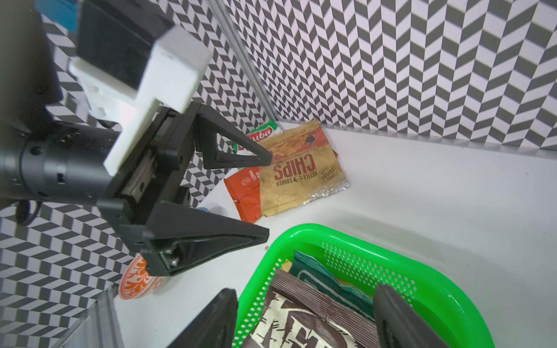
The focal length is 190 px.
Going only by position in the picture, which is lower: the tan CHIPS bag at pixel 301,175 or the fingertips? The fingertips are lower in the picture.
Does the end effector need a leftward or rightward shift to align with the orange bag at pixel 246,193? Left, as far as I can tell.
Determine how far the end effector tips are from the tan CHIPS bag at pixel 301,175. That's about 39.7 cm.
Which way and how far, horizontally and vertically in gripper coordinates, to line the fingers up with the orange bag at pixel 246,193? It's 13.1 cm left and 17.2 cm down in the gripper's frame.
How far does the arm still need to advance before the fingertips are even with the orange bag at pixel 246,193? 39.2 cm ahead.
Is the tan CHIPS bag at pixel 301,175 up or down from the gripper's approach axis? It's down in the gripper's frame.
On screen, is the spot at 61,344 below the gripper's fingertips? Yes.
